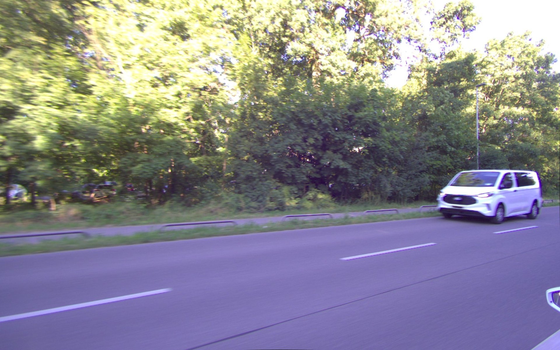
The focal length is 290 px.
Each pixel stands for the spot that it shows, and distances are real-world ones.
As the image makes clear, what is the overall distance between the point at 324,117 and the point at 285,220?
6.78m

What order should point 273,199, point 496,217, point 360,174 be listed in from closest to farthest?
1. point 496,217
2. point 273,199
3. point 360,174

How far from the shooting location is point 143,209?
1132cm

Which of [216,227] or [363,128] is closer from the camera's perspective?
[216,227]

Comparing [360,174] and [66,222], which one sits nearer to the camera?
[66,222]

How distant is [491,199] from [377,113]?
5873mm

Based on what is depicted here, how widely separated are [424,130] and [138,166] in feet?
54.2

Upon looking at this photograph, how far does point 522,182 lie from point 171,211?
14199 mm

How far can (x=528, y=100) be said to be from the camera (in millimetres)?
24016

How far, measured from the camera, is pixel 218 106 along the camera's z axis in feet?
37.9

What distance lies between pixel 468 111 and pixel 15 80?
98.9 ft

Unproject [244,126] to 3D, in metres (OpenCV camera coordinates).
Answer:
(-1.98, -2.55, 15.09)

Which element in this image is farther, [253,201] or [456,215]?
[253,201]

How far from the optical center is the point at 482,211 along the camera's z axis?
1080cm

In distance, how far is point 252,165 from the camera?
1499 centimetres

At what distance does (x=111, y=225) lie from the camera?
8.87 meters

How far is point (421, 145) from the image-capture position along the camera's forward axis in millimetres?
18599

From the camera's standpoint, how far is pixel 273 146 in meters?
14.7

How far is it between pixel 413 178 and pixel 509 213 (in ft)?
19.6

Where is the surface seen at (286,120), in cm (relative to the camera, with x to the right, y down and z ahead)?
(24, -275, 1449)

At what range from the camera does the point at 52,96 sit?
378 inches

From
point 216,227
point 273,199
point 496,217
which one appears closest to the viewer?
point 216,227

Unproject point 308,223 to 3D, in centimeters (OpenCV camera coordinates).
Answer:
(82, 138, 892)
